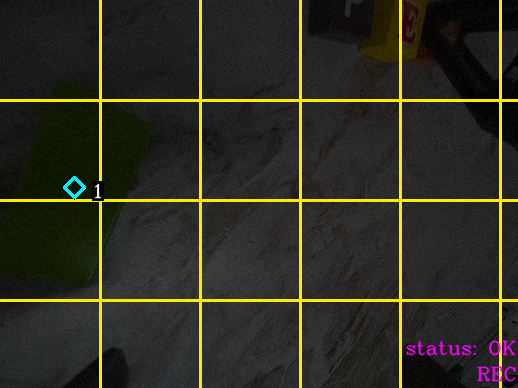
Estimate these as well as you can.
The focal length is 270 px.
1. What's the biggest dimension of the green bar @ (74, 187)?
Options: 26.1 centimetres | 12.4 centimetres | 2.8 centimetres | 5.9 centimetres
5.9 centimetres
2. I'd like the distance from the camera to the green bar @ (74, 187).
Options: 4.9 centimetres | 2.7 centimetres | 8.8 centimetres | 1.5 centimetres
8.8 centimetres
